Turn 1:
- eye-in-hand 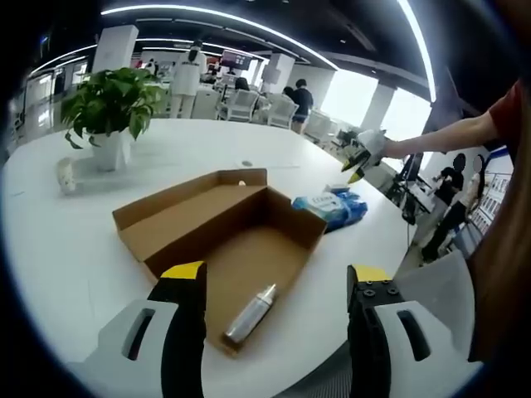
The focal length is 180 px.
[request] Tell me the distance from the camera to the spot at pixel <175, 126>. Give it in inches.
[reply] 29.6 inches
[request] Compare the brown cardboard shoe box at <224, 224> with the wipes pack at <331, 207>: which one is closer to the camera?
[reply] The brown cardboard shoe box
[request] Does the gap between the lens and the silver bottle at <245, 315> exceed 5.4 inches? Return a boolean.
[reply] True
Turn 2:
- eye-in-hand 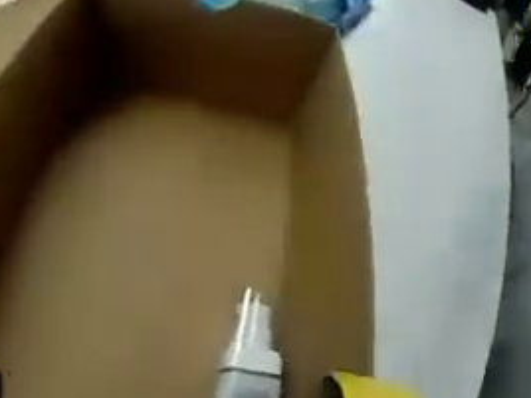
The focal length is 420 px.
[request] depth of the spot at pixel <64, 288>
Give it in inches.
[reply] 7.2 inches
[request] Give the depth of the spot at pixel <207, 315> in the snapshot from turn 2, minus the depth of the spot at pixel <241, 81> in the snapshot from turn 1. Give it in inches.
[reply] -95.1 inches
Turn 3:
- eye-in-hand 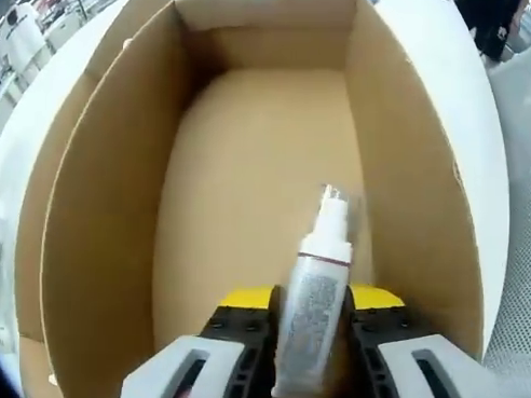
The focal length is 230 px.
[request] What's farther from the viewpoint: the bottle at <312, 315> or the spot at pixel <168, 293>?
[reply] The spot at pixel <168, 293>
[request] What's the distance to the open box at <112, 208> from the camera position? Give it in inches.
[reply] 4.2 inches
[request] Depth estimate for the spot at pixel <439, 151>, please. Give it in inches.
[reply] 2.5 inches
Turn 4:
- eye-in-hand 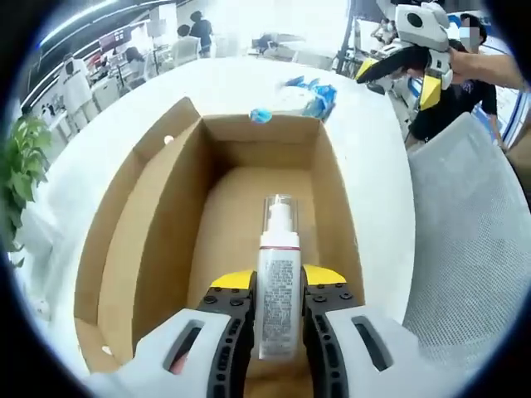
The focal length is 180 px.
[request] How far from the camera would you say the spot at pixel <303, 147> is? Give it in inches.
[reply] 9.3 inches
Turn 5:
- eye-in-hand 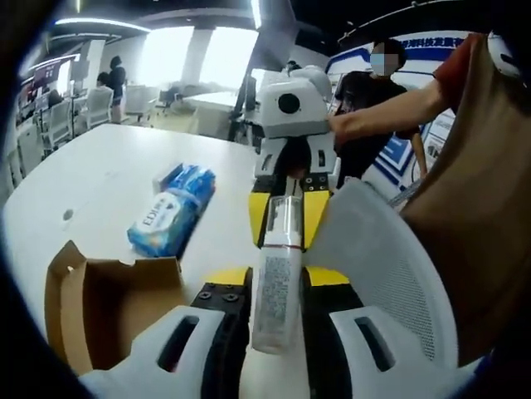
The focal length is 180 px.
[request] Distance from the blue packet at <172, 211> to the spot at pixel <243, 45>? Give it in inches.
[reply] 191.7 inches
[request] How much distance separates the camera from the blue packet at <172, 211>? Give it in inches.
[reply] 11.3 inches
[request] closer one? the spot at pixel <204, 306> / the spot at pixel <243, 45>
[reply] The spot at pixel <204, 306>
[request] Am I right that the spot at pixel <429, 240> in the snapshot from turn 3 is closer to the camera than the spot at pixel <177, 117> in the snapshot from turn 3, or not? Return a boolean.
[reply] True
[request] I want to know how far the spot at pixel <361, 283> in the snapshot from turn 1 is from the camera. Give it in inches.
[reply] 3.1 inches
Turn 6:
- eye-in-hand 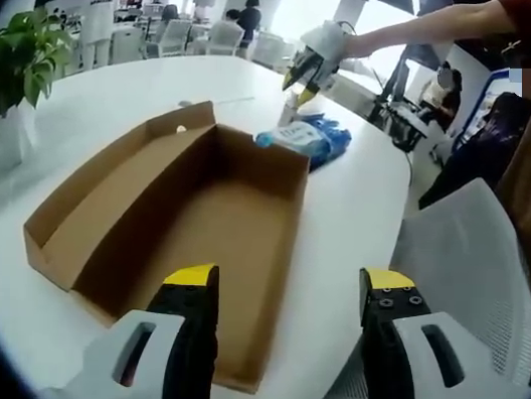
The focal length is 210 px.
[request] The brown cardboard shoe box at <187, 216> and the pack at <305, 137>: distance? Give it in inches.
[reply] 10.3 inches
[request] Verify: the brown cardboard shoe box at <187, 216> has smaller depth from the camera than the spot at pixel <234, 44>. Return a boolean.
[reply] True
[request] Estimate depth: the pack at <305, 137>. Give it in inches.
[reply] 15.7 inches
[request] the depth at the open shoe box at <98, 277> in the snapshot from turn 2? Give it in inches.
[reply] 7.6 inches
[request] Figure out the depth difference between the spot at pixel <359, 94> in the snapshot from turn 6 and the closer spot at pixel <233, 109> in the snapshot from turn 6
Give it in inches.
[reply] 56.9 inches
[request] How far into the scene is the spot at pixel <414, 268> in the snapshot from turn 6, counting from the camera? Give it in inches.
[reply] 11.7 inches
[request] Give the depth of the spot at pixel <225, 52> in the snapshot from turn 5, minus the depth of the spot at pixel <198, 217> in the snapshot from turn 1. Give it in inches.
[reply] 122.3 inches
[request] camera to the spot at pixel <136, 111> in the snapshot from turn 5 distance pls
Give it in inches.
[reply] 92.5 inches
